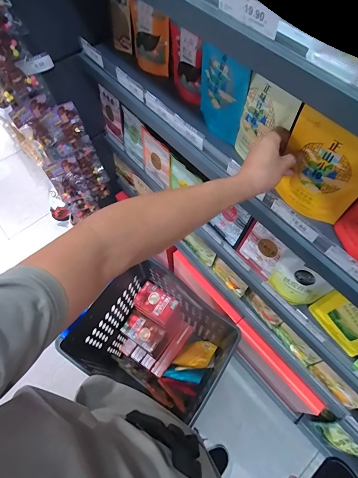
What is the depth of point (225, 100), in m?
0.583
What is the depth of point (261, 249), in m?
0.753
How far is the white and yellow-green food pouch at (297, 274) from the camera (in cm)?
71.6
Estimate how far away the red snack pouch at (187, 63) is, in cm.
66.2
